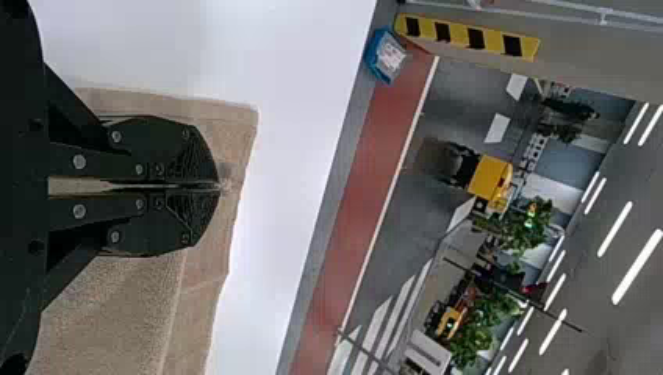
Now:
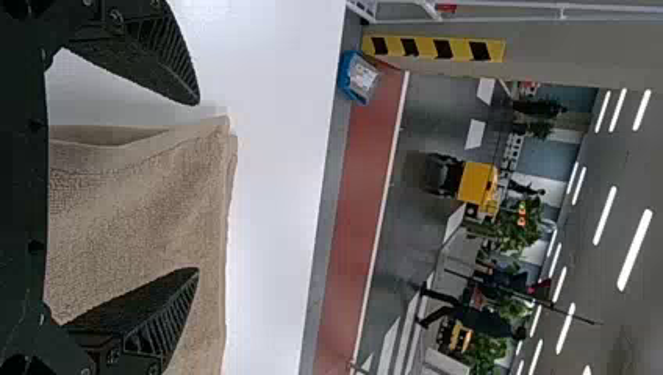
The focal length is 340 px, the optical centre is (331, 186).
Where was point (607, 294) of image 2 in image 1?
[601, 305]
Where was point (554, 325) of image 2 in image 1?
[542, 327]
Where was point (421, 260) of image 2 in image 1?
[421, 245]
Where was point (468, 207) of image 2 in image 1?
[477, 200]
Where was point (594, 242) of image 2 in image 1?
[599, 255]
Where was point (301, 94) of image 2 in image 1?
[323, 77]
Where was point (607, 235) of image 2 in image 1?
[613, 249]
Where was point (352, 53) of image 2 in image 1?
[383, 32]
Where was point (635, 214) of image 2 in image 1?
[645, 233]
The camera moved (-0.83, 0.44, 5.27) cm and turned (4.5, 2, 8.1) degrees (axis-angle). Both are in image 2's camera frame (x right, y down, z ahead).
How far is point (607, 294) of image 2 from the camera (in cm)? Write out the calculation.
Match in image 1: (601, 305)
Lens distortion: small
Corrected for the turn = (601, 305) rotated by (-4.5, -2, -8.1) degrees = (605, 293)
Shift in x = 605 - 607 = -2 px, too small to triangulate
Depth by eye: about 551.5 cm
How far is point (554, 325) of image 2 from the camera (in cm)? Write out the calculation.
Match in image 1: (542, 327)
Lens distortion: small
Corrected for the turn = (542, 327) rotated by (-4.5, -2, -8.1) degrees = (552, 325)
Shift in x = 552 - 554 = -2 px, too small to triangulate
Depth by eye: about 856.9 cm
